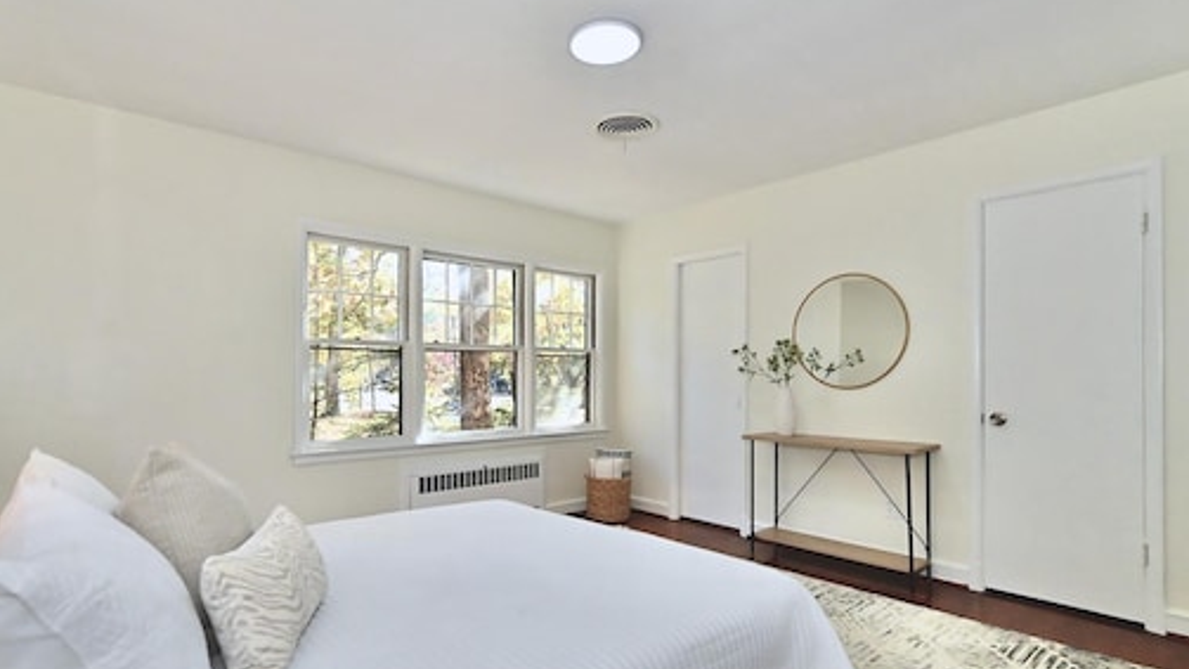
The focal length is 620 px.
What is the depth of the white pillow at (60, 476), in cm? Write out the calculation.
Opposite edges: (17, 478), (119, 500)
Physical size ≈ 27.7 cm
Apparent size = √((119 − 17)² + (500 − 478)²) = 104 px
Depth = focal length × physical size / apparent size = 620 × 27.7 / 104 = 165.1 cm
